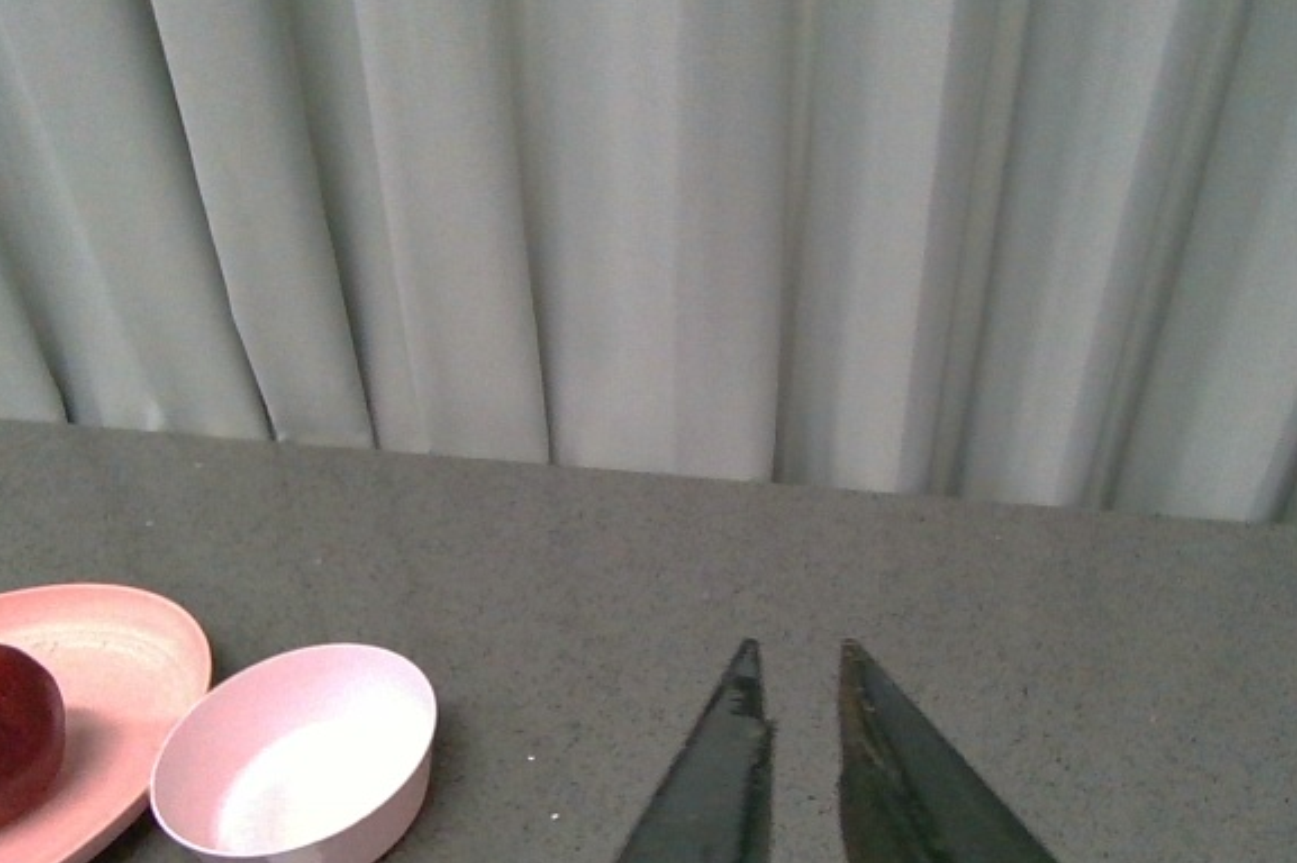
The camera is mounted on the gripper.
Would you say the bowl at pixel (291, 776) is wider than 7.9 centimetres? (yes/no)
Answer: Yes.
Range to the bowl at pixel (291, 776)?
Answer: That's 43.2 centimetres.
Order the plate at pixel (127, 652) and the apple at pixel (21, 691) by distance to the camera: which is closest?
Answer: The apple is closer to the camera.
